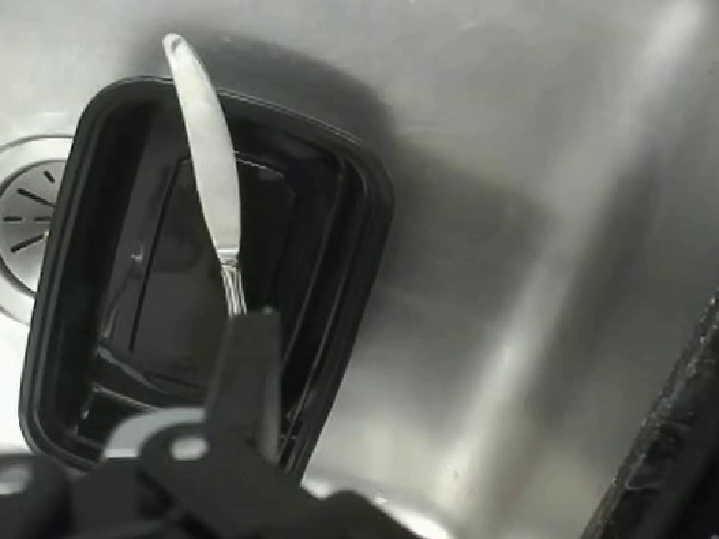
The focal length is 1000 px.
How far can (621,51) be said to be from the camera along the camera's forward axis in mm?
454

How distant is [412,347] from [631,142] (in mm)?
156

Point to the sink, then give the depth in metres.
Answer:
(482,21), 0.454 metres

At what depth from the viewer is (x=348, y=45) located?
0.463 meters

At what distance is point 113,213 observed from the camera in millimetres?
496

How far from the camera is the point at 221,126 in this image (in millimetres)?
445

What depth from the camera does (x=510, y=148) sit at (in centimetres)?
48.4

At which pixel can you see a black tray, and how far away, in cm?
(146, 265), 51.9 cm

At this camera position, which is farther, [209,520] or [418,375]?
[418,375]

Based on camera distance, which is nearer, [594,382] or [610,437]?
[610,437]

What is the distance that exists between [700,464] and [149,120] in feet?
0.938

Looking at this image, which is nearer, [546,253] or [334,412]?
[546,253]

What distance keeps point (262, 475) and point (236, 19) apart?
1.238ft

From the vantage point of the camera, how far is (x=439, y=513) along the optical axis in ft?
1.885

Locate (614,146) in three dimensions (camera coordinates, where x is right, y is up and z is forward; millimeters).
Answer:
(121, 58, 472)

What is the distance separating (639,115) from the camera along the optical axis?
462 mm

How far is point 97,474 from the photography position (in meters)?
0.119

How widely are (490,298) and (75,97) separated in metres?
0.229

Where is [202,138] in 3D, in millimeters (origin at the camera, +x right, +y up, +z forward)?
(-69, 58, 443)
